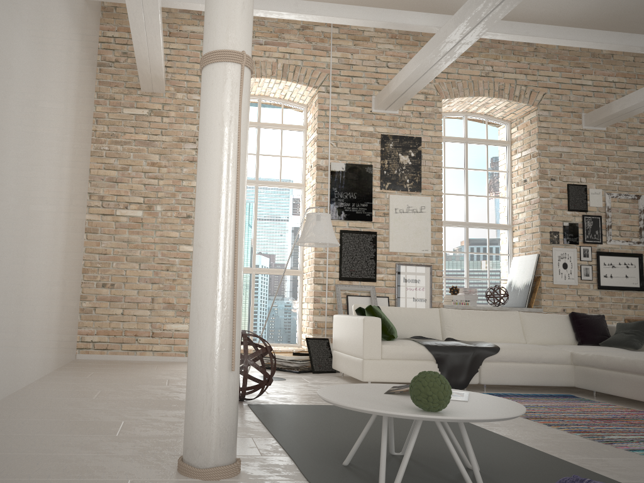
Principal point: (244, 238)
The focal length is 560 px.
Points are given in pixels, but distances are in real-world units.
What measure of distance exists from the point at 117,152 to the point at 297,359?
3482 mm

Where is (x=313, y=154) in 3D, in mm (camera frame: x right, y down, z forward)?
(956, -1171, 7793)

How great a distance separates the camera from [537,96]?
8.08 meters

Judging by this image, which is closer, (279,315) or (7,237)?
(7,237)

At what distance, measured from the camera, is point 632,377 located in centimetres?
474

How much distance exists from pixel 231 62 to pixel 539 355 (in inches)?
177

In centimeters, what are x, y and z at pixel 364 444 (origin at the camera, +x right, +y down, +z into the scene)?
(65, 112, 304)

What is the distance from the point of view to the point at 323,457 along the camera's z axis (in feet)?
9.04

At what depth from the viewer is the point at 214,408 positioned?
2.42 meters

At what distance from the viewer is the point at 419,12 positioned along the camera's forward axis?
6635 millimetres

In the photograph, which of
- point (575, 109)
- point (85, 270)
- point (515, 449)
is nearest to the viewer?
point (515, 449)

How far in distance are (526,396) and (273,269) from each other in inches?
148

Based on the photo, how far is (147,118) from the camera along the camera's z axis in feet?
24.2

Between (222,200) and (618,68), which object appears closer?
(222,200)

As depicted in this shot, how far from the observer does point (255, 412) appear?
3.87 metres

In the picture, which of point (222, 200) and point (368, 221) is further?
point (368, 221)

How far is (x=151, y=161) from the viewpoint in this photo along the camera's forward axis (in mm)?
7328

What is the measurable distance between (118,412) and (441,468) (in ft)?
6.76

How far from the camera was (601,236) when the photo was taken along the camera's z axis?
26.1ft

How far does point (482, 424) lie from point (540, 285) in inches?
187

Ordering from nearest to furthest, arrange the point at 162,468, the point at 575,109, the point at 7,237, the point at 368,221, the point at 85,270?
1. the point at 162,468
2. the point at 7,237
3. the point at 85,270
4. the point at 368,221
5. the point at 575,109

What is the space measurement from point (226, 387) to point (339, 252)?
5242mm

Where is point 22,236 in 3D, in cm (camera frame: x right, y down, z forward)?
(-172, -1, 435)
